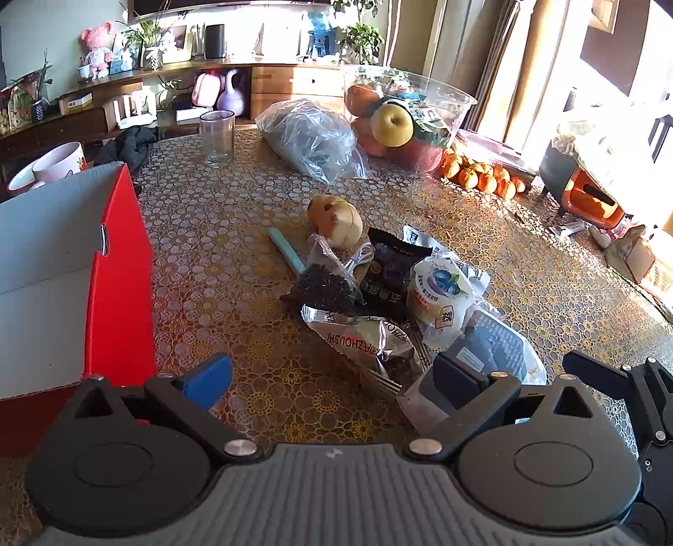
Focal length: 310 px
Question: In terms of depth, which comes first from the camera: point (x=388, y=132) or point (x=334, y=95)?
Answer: Point (x=388, y=132).

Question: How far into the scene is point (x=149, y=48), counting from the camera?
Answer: 107.5 centimeters.

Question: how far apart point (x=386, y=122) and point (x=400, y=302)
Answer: 29.8 centimeters.

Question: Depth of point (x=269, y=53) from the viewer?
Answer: 141.1 centimeters.

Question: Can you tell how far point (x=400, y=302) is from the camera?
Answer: 25.7 centimeters.

